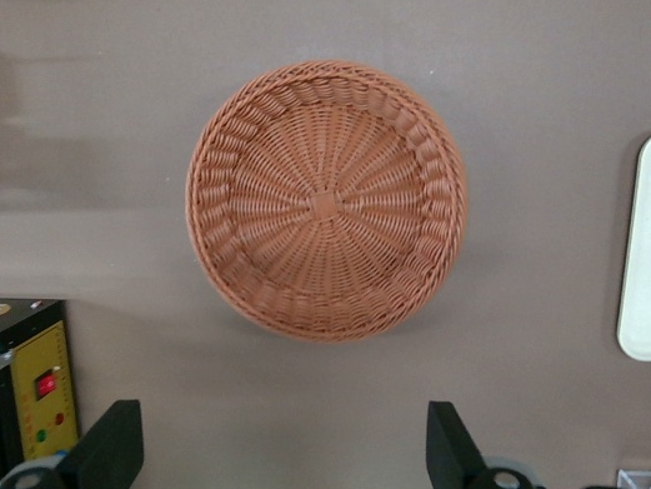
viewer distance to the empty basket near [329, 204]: 0.545 m
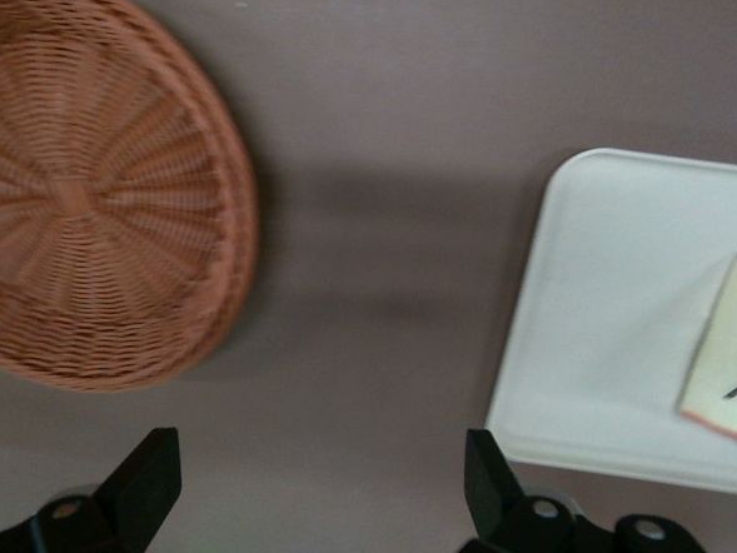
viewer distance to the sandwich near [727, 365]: 0.386 m
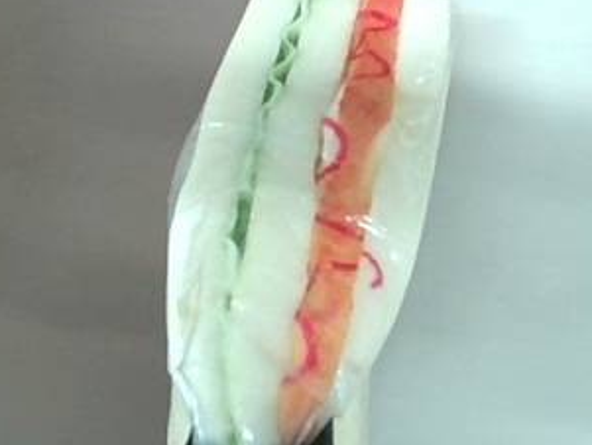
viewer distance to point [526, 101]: 0.283 m
